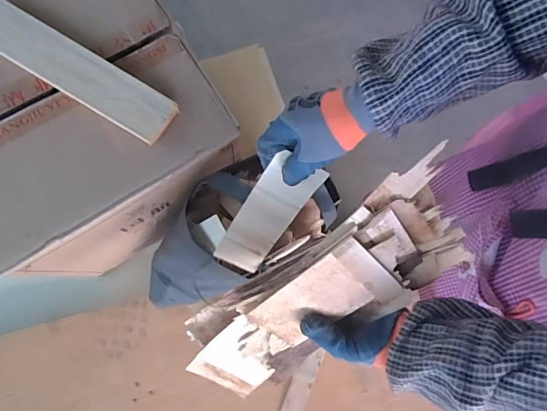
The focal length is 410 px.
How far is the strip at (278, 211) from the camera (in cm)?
50.5
